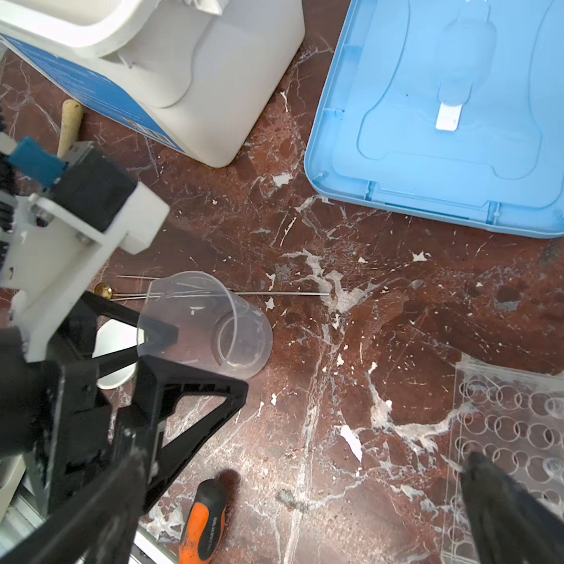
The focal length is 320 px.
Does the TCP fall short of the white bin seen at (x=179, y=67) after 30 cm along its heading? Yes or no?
no
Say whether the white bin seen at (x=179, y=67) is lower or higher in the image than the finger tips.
higher
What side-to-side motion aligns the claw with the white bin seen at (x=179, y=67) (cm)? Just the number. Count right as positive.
-8.4
